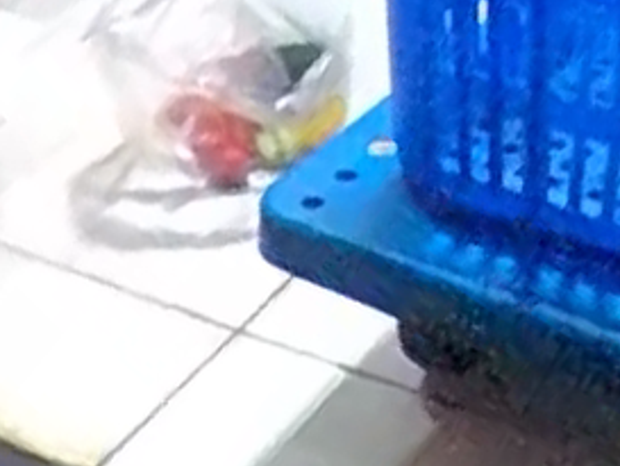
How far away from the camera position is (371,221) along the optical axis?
2.141 feet

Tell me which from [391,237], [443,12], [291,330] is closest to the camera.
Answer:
[443,12]

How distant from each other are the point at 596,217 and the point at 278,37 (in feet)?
1.23

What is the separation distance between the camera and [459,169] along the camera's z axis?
0.65m

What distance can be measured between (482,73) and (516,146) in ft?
0.12

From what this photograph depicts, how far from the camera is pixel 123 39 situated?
2.995 ft

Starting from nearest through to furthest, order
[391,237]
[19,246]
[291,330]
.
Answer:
[391,237], [291,330], [19,246]

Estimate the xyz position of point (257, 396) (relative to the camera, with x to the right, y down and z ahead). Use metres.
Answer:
(-0.031, 0.097, 0.826)

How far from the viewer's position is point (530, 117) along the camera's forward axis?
1.927ft

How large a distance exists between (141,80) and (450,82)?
33.8 centimetres

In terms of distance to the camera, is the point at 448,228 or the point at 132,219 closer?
the point at 448,228

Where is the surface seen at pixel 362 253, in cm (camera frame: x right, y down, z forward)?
(2.4, 1.0, 66.2)

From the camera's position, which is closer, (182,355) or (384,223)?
(384,223)

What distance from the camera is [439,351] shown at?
66.8 centimetres

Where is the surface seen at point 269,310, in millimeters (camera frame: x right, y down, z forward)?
(-24, 45, 821)

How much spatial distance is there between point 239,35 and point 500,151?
1.071ft

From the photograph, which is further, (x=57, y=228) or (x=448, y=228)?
(x=57, y=228)

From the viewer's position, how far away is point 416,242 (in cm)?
64.6

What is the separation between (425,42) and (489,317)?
125 millimetres

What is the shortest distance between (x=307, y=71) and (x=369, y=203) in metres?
0.28

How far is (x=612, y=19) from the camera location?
493mm

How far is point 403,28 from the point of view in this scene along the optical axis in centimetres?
63.6

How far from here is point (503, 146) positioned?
60.9cm
